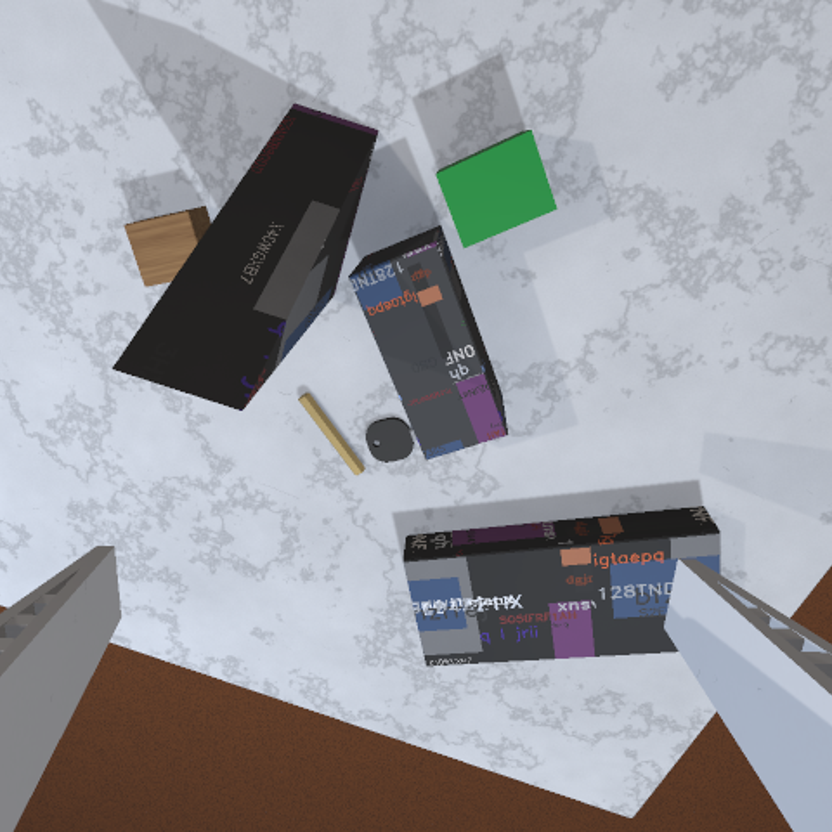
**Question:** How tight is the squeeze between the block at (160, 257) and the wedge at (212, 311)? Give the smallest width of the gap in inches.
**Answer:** approximately 0.7 inches

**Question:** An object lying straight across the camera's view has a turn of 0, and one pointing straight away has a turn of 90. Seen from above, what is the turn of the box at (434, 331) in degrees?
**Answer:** approximately 69 deg

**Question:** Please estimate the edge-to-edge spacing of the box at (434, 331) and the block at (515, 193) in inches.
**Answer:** approximately 0.3 inches

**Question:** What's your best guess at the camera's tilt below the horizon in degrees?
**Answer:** approximately 66 deg

